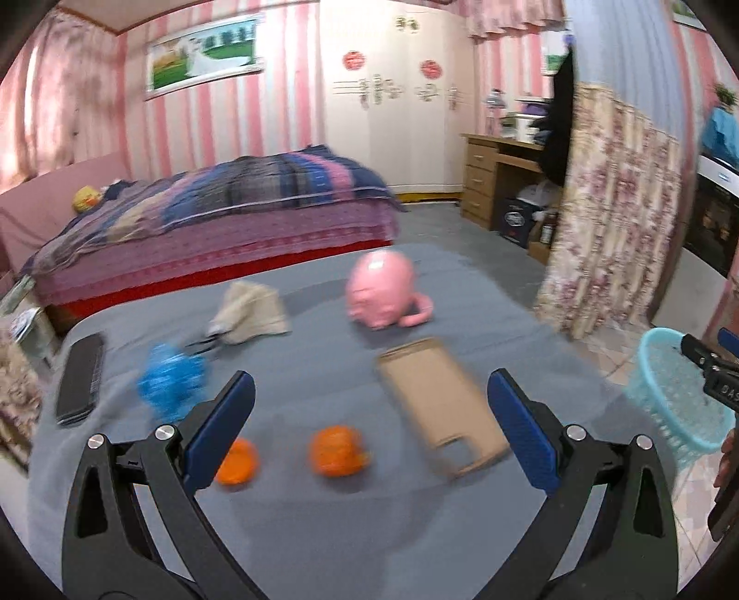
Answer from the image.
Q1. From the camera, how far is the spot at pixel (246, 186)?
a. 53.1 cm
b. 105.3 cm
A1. b.

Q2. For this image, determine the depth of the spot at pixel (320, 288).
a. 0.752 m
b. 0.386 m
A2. b.

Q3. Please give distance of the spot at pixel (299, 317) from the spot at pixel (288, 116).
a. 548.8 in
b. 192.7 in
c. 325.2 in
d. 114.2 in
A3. d.

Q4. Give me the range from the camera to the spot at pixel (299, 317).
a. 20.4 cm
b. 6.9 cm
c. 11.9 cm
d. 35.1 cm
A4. d.

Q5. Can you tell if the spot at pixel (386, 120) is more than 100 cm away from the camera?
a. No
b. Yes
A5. b.

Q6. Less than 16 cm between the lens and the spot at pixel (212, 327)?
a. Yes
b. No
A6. b.

